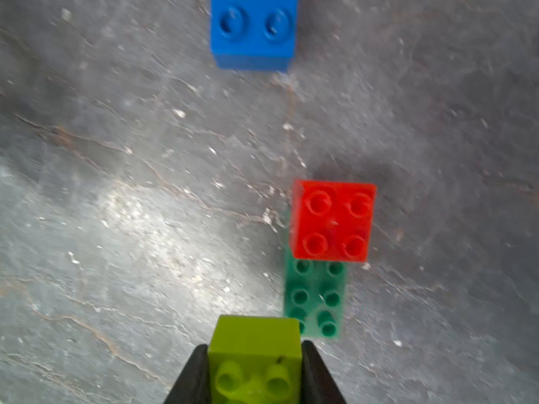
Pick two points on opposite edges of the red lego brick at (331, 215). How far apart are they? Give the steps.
True size ≈ 3.1 cm
Opposite edges: (329, 260), (334, 182)
Size in pixels = √((334 - 329)² + (260 - 182)²) = 78 px
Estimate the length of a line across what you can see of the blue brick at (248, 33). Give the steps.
True size ≈ 3.1 cm
Opposite edges: (210, 33), (295, 35)
Size in pixels = √((295 - 210)² + (35 - 33)²) = 85 px
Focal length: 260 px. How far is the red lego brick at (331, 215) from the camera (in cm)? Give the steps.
Depth = focal length · true size / size in pixels = 260 · 3.1 / 78 = 10.3 cm
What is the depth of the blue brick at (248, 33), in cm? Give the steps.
Depth = focal length · true size / size in pixels = 260 · 3.1 / 85 = 9.5 cm
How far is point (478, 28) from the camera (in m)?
0.126
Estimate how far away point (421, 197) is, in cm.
14.2
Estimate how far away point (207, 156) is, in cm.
14.0
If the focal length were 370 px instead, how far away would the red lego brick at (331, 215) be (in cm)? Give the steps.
Depth = focal length · true size / size in pixels = 370 · 3.1 / 78 = 14.7 cm
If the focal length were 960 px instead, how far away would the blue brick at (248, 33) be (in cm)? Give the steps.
Depth = focal length · true size / size in pixels = 960 · 3.1 / 85 = 35.0 cm
